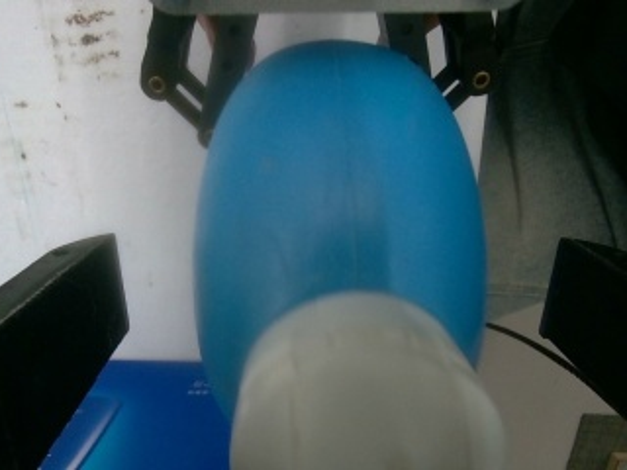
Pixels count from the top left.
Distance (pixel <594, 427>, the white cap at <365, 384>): 1.49 metres
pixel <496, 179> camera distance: 0.40 metres
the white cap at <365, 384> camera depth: 0.05 metres
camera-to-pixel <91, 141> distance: 0.26 metres
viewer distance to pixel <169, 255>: 0.29 metres
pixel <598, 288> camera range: 0.08 metres
